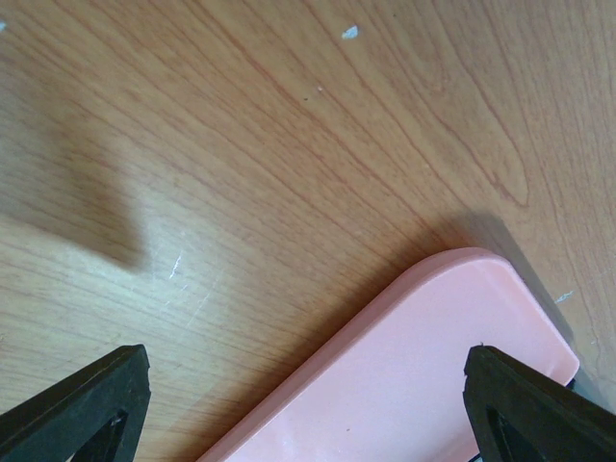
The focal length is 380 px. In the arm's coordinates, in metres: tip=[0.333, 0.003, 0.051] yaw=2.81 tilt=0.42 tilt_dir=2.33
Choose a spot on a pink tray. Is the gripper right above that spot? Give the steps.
Pink tray: at (377, 395)
Going straight down, the gripper lands at: (264, 274)
Offset right in the image ≈ 0.055 m
Offset up in the image ≈ -0.101 m
Image right, in the arm's axes = (cos(yaw), sin(yaw)) = (cos(2.81), sin(2.81)) = (-0.946, 0.326)
Image up, in the arm's axes = (-sin(yaw), cos(yaw)) = (-0.326, -0.946)
Move = offset right · image right + offset up · image up = 0.055 · (-0.946, 0.326) + (-0.101) · (-0.326, -0.946) = (-0.019, 0.113) m
Target = tip + move = (0.333, 0.003) + (-0.019, 0.113) = (0.314, 0.116) m
Distance to move = √((-0.019)² + 0.113²) = 0.115 m
Lined up (within 0.02 m)? 0.115 ≥ 0.02, so no
